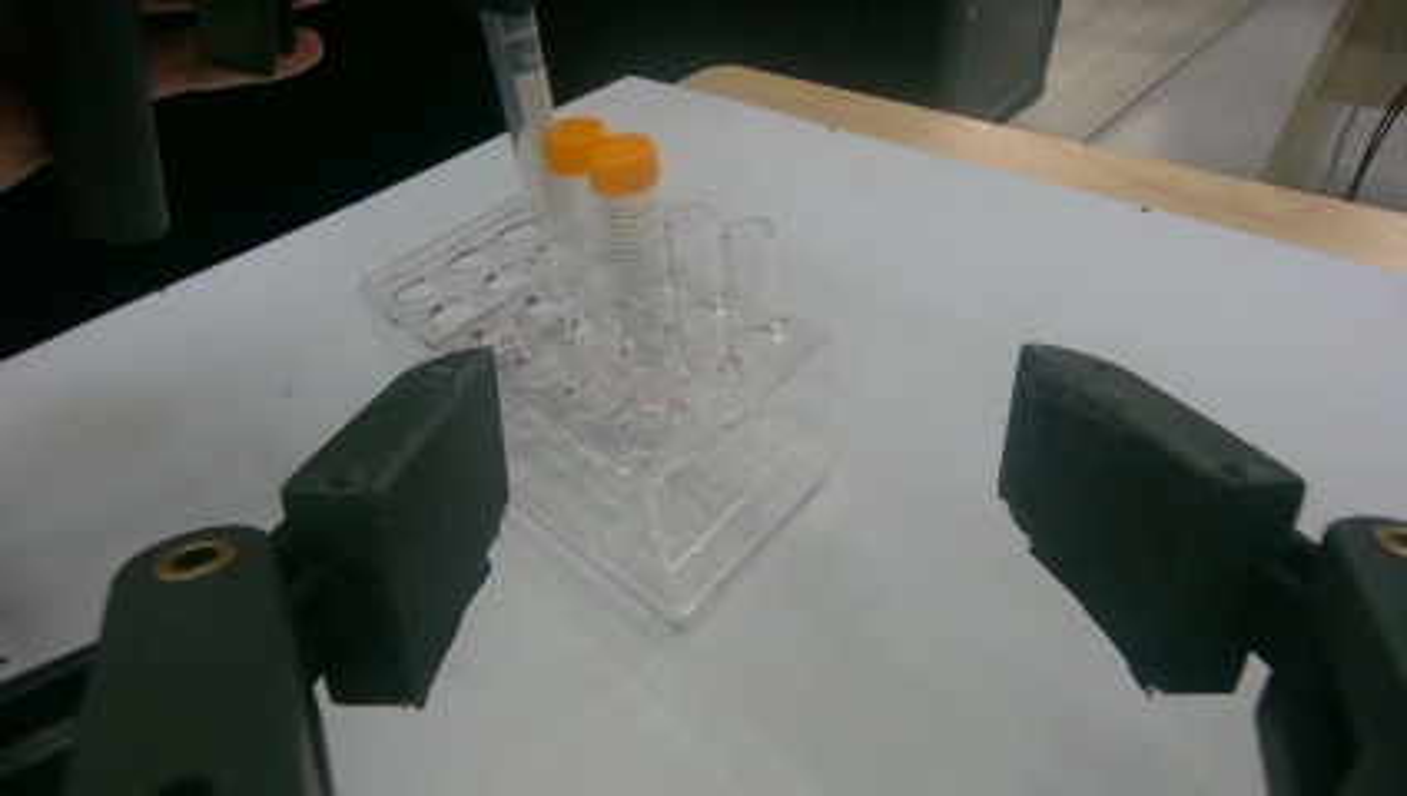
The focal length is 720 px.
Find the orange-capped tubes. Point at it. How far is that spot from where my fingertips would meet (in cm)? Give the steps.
Where the fingertips would meet: at (759, 439), depth ≈ 11.2 cm
Orange-capped tubes: at (628, 167), depth ≈ 20.9 cm
Forward = object depth - fingertip depth = 20.9 - 11.2 = 9.7 cm
Right of the fingertips ≈ -3.0 cm
Down from the fingertips ≈ -7.3 cm
Total distance = √(forward² + right² + down²) = √(9.7² + (-3.0)² + (-7.3)²) = 12.5 cm
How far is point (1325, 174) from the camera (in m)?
1.266
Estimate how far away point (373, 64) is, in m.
0.723
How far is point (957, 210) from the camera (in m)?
0.399
